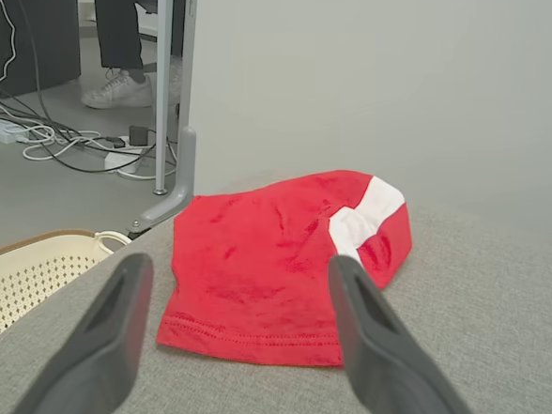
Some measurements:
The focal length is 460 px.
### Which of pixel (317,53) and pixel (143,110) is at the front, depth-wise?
pixel (317,53)

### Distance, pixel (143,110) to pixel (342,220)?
approximately 172.5 cm

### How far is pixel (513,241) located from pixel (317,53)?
approximately 53.2 cm

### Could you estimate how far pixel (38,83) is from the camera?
approximately 196.0 cm

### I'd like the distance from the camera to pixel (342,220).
approximately 38.4 cm

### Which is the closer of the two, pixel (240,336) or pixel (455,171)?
pixel (240,336)

